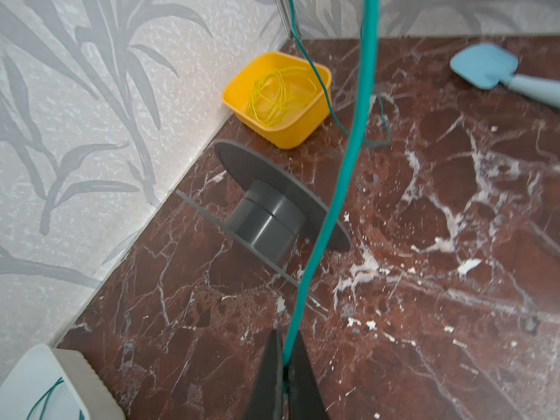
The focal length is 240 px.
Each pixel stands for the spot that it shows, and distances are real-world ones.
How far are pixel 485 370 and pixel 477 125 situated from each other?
0.31 m

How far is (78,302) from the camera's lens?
524mm

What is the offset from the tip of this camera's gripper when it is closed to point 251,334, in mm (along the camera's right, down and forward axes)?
(-42, 116, 247)

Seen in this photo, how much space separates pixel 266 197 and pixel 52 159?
1.383ft

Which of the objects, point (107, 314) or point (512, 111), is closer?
point (512, 111)

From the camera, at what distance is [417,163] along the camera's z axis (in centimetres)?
35.7

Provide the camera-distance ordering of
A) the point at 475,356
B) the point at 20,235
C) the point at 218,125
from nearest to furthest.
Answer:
the point at 475,356 < the point at 20,235 < the point at 218,125

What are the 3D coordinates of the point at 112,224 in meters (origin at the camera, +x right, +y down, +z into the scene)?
(-0.364, 0.030, 0.526)

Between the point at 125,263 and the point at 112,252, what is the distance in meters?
0.06

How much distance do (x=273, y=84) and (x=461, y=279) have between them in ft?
1.70

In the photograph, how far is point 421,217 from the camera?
321mm

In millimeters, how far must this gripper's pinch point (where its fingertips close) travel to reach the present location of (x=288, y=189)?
154

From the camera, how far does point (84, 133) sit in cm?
44.2

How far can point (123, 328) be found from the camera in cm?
43.6

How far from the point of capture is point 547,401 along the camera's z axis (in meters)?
0.21

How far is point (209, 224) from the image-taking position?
0.47 metres

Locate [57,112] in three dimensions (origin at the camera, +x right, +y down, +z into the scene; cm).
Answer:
(-37.4, -15.4, 40.8)

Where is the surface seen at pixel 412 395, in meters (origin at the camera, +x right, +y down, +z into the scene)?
(0.141, 0.184, 0.246)

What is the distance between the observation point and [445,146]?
13.87 inches

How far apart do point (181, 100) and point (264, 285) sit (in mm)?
442

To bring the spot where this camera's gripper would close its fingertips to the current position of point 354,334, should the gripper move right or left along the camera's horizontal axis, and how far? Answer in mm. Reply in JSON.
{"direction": "right", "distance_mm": 91}

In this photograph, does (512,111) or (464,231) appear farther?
(512,111)

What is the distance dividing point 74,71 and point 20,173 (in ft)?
0.59

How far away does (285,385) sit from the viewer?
78 mm

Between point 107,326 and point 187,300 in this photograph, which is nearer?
point 187,300

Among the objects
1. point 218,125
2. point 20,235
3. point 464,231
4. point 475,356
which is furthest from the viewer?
point 218,125

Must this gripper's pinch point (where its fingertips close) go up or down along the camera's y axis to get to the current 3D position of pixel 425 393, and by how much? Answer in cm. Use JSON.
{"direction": "down", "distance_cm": 12.9}
